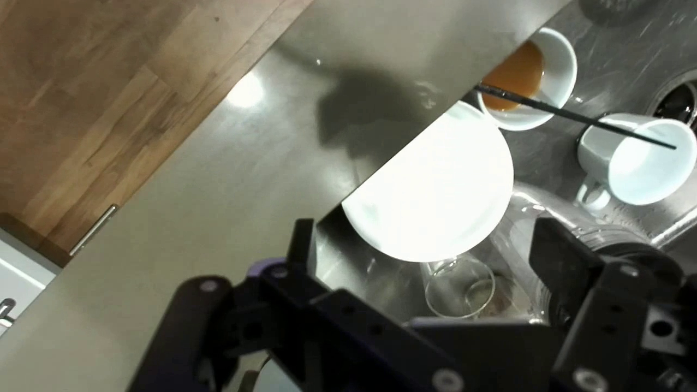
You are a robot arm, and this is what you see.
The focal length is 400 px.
**Is the spot at pixel [278, 164] nearer than 5 inches to the camera or not? Yes or no?**
no

**Tell me the distance from the viewpoint to the spot at pixel [15, 170].**
Looks like 48.9 inches.

**Need the farther of the spot at pixel [107, 182] and the spot at pixel [258, 275] from the camera.**
It's the spot at pixel [107, 182].

**what is distance between the spot at pixel [258, 275] and the spot at pixel [15, 170]**
Looks like 59.5 inches.

**Which is farther away in this picture, the spot at pixel [462, 152] or the spot at pixel [17, 250]?**
My answer is the spot at pixel [17, 250].

